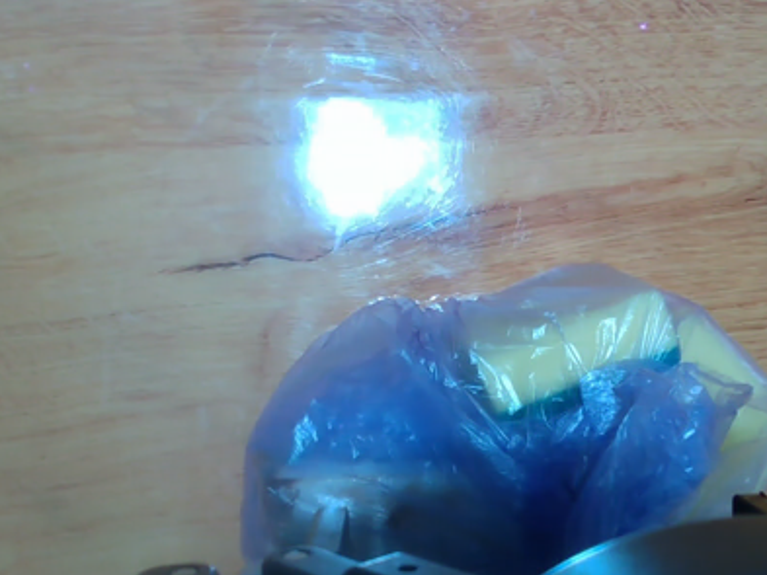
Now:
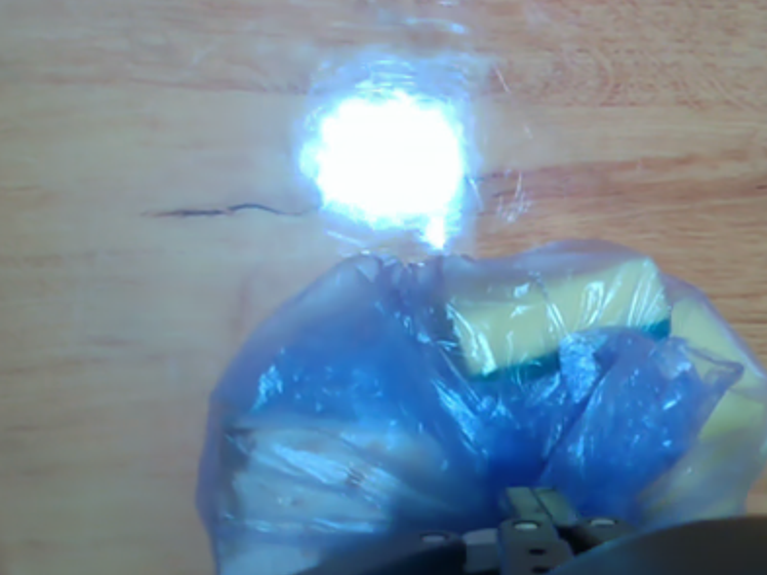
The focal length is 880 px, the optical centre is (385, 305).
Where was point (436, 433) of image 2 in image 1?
[469, 472]
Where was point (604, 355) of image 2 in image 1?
[623, 390]
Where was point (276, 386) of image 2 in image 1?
[311, 436]
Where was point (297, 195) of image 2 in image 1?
[308, 242]
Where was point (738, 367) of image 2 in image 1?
[747, 388]
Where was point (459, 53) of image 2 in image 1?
[452, 94]
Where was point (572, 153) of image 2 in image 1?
[568, 180]
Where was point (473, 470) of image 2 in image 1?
[509, 506]
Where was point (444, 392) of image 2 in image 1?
[474, 434]
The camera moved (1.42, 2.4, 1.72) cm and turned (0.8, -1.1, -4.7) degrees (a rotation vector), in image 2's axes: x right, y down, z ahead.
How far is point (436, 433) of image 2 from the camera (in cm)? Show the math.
Match in image 1: (469, 472)
Lens distortion: small
With the camera's turn undone = (469, 472) rotated by (-0.8, 1.1, 4.7) degrees = (472, 492)
Parallax in y = 492 − 433 = 59 px
Pixels from centre = 492 − 305 = 187 px
Depth = (focal length × move down − pixels from centre × move ahead) / parallax = (880 × 2.4 − 187 × 1.72) / 59 = (2112 − 321.64) / 59 = 1790.36 / 59 = 30.3 cm
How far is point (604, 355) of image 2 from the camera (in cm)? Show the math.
Match in image 1: (623, 390)
Lens distortion: small
With the camera's turn undone = (623, 390) rotated by (-0.8, 1.1, 4.7) degrees = (633, 423)
Parallax in y = 423 − 355 = 68 px
Pixels from centre = 423 − 305 = 118 px
Depth = (focal length × move down − pixels from centre × move ahead) / parallax = (880 × 2.4 − 118 × 1.72) / 68 = (2112 − 202.96) / 68 = 1909.04 / 68 = 28.1 cm
